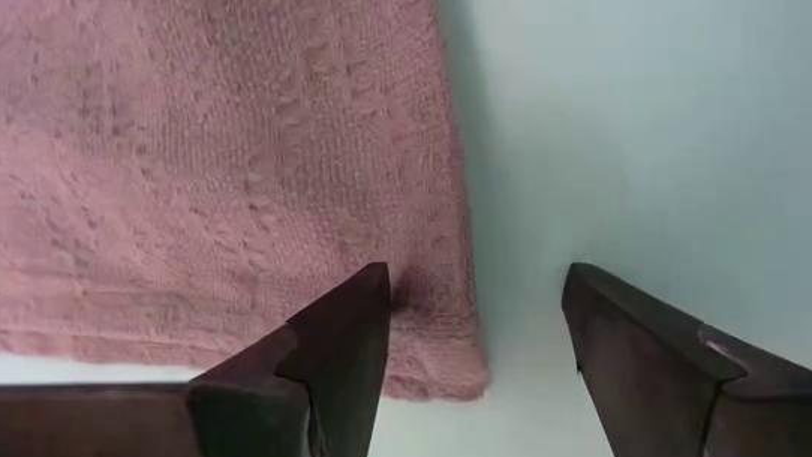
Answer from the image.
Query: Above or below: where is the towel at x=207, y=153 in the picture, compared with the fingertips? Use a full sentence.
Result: The towel at x=207, y=153 appears above the fingertips in the picture.
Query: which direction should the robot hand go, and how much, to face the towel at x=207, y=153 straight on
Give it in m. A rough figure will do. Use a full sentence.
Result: The horizontal and vertical correction to target the towel is 0.06m to the left and 0.03m up.
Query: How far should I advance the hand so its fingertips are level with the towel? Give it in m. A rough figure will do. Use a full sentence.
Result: Measured along the approach axis, the fingertips are short of the towel by 0.01m.
